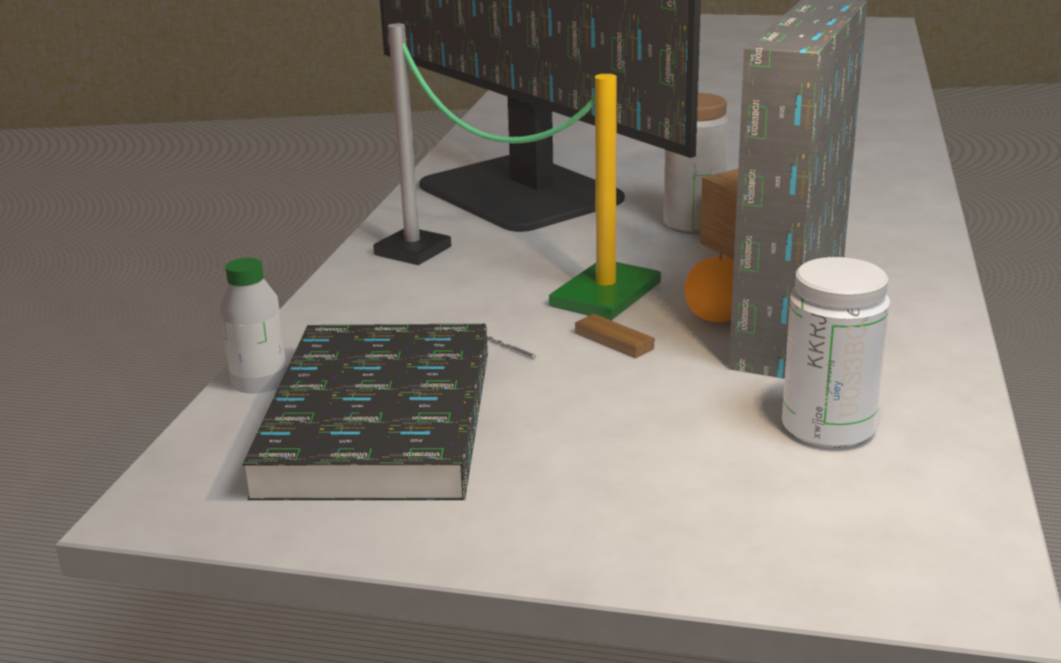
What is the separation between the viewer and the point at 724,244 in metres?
1.298

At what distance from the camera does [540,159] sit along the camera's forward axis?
4.786ft

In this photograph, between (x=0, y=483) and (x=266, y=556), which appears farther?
(x=0, y=483)

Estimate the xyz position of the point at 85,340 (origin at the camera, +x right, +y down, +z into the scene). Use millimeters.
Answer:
(-919, 18, 2571)

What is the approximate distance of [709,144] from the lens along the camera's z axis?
1310mm

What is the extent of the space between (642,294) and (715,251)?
0.470ft

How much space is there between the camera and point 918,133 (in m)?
1.669

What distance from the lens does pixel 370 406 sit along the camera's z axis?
0.966 meters

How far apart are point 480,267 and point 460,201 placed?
0.179 meters

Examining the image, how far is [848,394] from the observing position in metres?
0.924

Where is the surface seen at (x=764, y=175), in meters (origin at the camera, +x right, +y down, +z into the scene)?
(0.186, -0.124, 0.986)

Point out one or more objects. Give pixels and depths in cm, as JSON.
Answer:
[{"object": "book", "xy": [373, 415], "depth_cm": 95.3}, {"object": "monitor", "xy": [558, 79], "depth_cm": 136.1}]

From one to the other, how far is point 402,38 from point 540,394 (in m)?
0.414

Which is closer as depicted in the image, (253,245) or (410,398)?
(410,398)

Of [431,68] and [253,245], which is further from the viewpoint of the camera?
[253,245]

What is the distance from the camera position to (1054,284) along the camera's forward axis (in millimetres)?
2689

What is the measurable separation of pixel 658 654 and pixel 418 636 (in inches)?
12.86

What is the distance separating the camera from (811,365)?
0.923m
